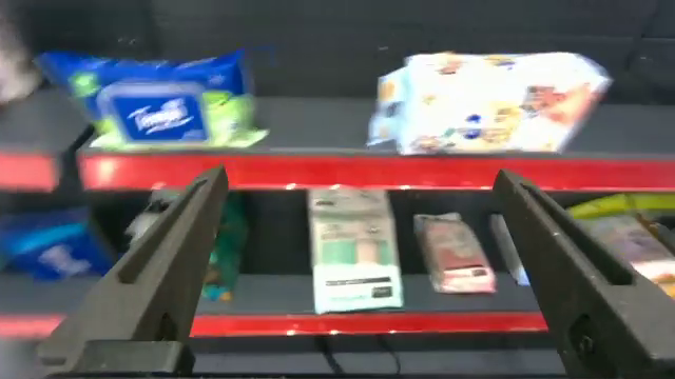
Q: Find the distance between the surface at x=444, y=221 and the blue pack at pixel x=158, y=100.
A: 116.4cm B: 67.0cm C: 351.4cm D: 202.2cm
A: B
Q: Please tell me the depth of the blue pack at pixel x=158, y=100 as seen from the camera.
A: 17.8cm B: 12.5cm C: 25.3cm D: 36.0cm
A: D
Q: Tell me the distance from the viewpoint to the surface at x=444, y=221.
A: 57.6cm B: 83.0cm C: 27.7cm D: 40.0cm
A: B
